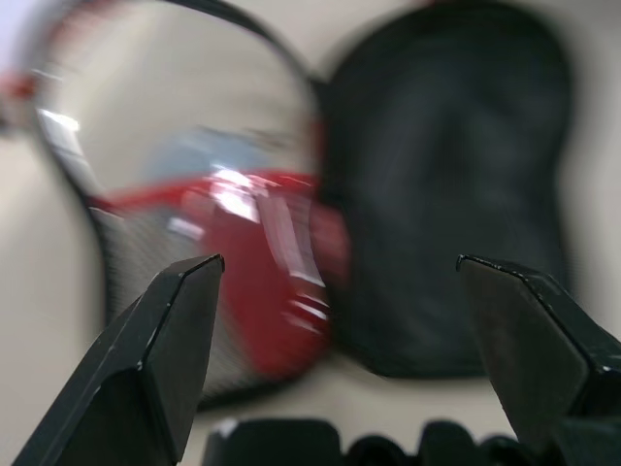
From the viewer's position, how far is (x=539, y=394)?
6.9 centimetres

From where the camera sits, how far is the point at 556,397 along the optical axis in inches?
2.56

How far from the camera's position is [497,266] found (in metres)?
0.085

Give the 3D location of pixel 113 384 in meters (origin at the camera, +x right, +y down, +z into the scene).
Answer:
(-0.029, 0.022, 0.056)

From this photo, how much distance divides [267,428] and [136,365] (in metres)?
0.022

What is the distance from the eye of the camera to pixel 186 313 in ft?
0.240

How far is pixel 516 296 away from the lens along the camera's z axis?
77 mm

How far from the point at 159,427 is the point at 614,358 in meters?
0.073

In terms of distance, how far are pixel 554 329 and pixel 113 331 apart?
0.248ft

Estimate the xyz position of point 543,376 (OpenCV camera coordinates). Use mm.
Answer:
(42, 26, 68)

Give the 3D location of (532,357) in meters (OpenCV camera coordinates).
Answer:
(0.042, 0.023, 0.071)

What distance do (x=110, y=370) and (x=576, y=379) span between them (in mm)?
73

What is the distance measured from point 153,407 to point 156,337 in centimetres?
1.1

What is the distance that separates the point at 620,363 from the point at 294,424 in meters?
0.050

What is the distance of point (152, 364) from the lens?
0.059 metres

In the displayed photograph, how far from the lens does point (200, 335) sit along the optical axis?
0.268 ft

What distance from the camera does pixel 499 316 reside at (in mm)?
83

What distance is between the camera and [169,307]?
6.8 cm
